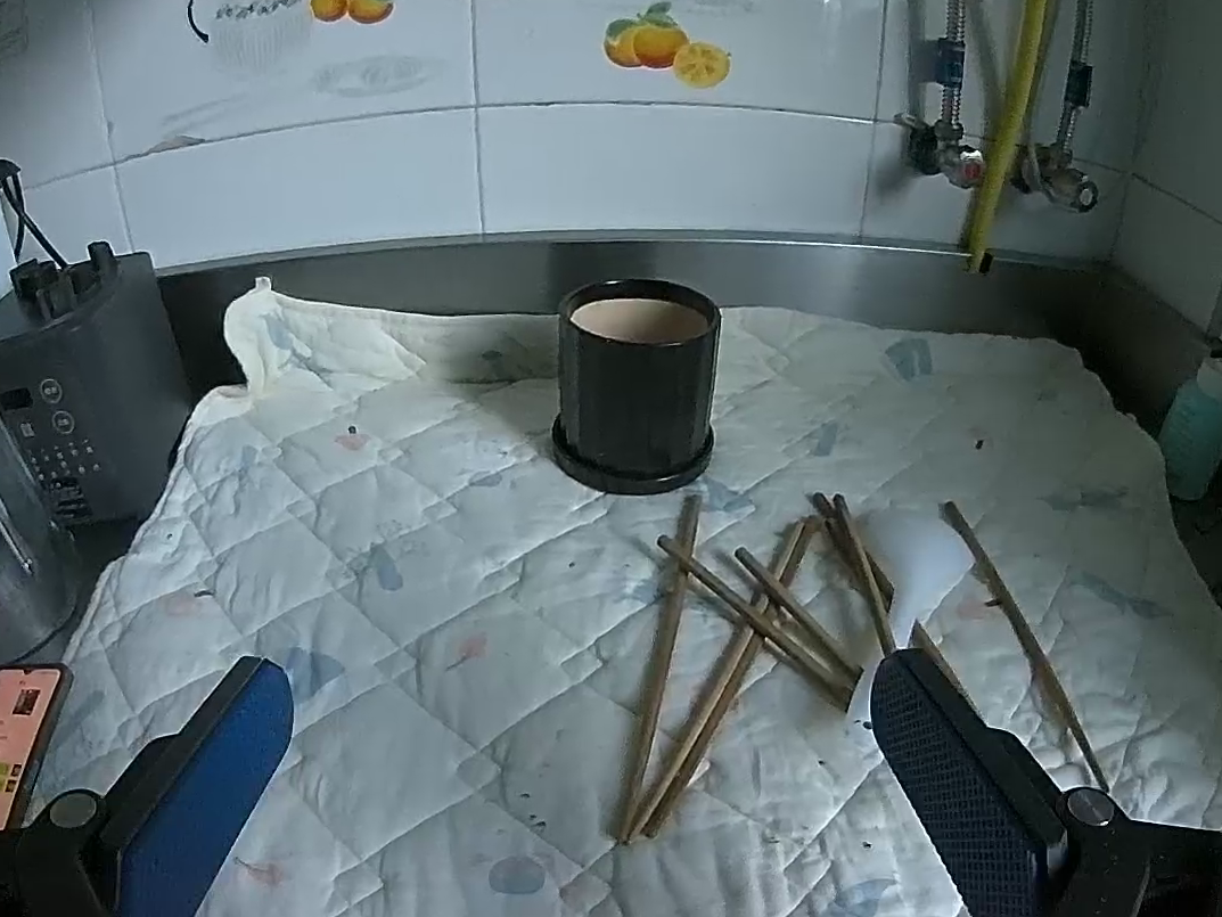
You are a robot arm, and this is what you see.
**If the image were mistakenly rotated 180 degrees, which side of centre would the phone land on, left or right?
a: left
b: right**
b

**Was the camera aimed too far left to have the phone centred?
a: no
b: yes**
a

